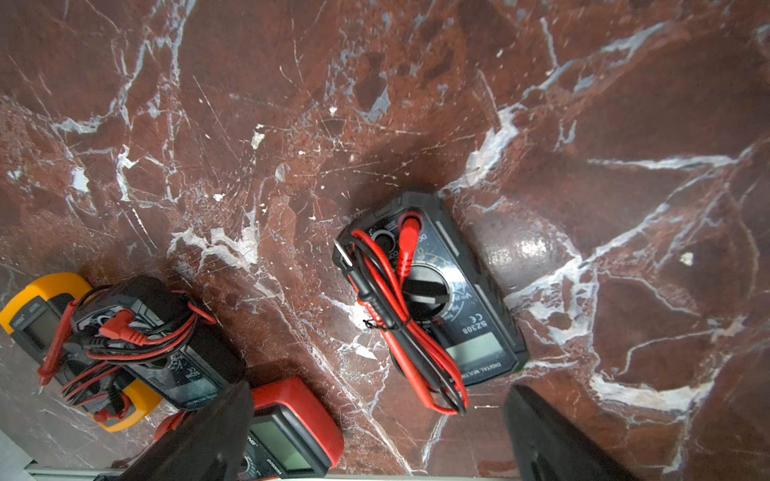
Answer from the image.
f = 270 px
> Side offset from my fingertips to the black multimeter at (432, 296)? Answer in centimeters.
right: 2.9 centimeters
> In gripper-forward terms, how far away is the black multimeter at (432, 296) from the tips? Answer in centimeters.
5.3 centimeters
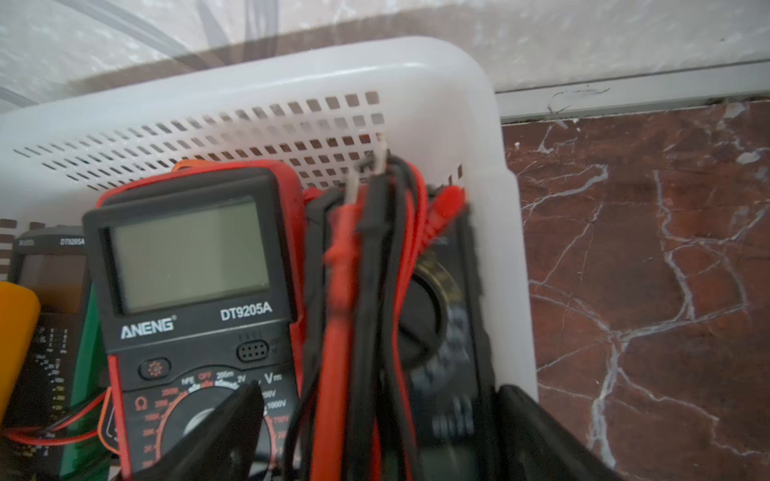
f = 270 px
> Side offset from my fingertips to the red-cased multimeter at (187, 292)? Answer in centimeters.
left: 7.7 centimeters
> In gripper-forward terms, how far away is the red-cased multimeter at (187, 292) from the tips? Answer in centimeters.
2.6 centimeters
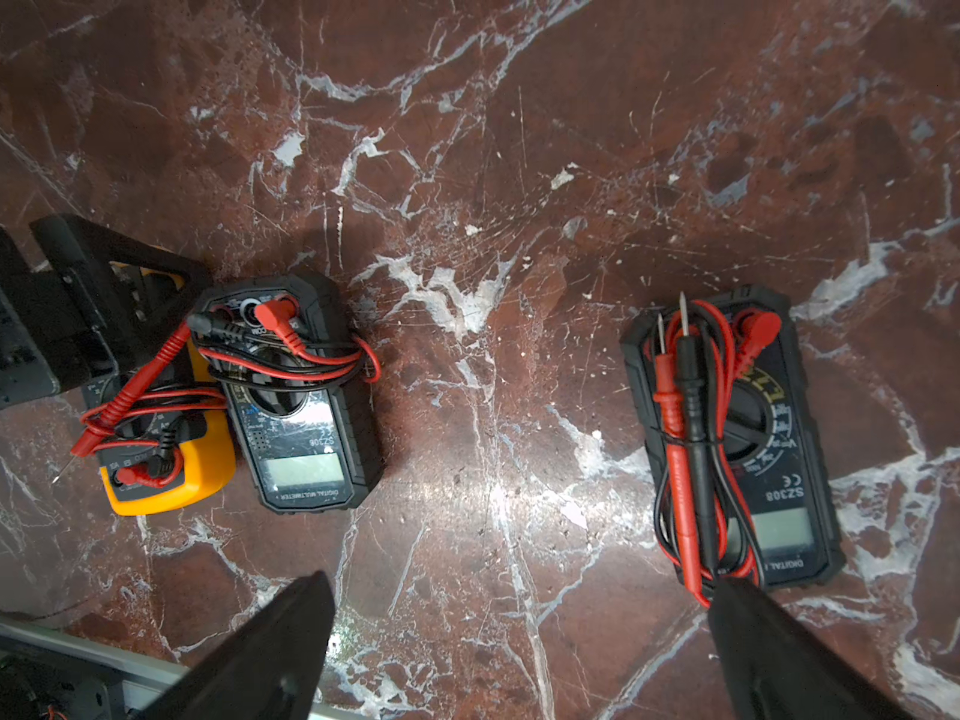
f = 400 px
> Side offset from my fingertips to the black multimeter at (299, 398)? Answer in centimeters.
left: 11.4 centimeters
> In gripper-forward terms, how far away is the black multimeter at (299, 398) from the tips? Answer in centimeters.
11.4 centimeters
